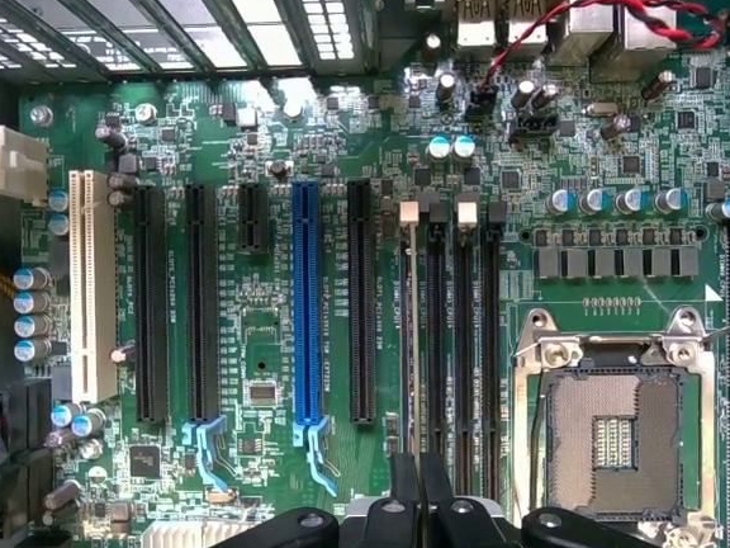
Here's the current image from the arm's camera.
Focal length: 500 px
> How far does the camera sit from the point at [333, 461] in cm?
roughly 19.3 cm
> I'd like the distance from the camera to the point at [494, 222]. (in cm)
roughly 17.4 cm
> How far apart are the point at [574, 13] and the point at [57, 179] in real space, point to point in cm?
roughly 20.0 cm
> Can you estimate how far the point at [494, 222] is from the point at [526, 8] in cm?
roughly 7.7 cm
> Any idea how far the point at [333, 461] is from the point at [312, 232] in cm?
roughly 8.9 cm
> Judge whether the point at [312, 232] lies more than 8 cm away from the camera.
yep
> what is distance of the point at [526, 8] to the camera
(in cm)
roughly 17.4 cm
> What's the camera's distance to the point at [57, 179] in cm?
roughly 19.9 cm
